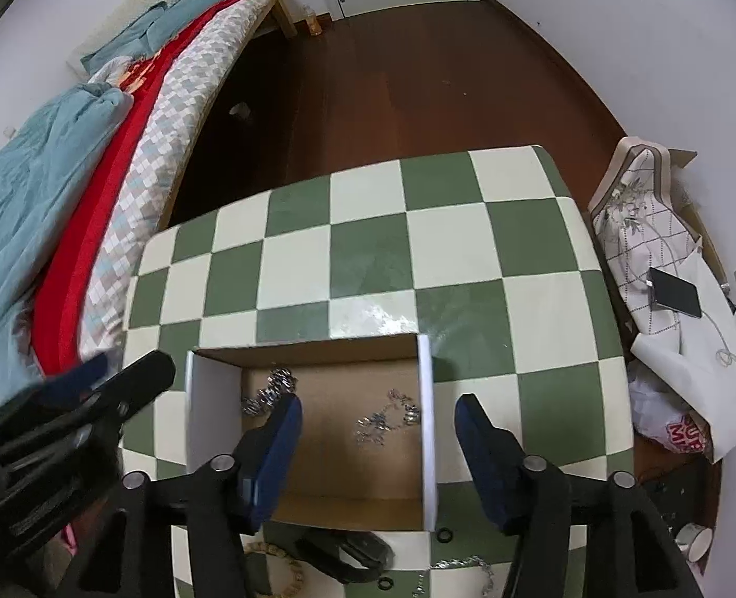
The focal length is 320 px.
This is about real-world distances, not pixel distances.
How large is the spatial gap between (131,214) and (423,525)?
592 mm

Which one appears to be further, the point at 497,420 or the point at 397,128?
the point at 397,128

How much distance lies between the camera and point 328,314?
27.6 centimetres

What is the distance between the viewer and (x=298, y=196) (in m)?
0.332

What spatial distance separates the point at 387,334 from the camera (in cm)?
18.5

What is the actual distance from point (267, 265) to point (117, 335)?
0.287 metres

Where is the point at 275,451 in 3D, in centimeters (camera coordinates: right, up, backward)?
(-2.6, -4.2, -8.1)

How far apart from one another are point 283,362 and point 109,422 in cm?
17.2

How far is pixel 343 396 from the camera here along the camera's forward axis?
248 mm

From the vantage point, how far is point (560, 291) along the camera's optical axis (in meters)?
0.234

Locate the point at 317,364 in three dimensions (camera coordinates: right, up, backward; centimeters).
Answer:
(-4.2, -5.4, -26.1)

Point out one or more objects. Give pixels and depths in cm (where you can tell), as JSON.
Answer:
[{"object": "bed", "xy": [67, 182]}, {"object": "open cardboard box", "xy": [327, 500], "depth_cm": 21.5}, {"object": "green-and-white checkered table", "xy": [379, 255], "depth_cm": 28.4}, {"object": "wooden bead bracelet", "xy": [286, 583]}, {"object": "thin silver chain", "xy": [458, 583]}, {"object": "black band", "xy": [348, 552]}]

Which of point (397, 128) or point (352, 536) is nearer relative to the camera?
point (352, 536)

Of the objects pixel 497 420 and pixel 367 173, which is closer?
pixel 497 420

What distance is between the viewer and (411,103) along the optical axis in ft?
3.153

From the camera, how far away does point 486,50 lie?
3.336 ft

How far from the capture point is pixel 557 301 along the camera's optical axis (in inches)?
9.13

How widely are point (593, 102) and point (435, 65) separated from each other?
0.629m
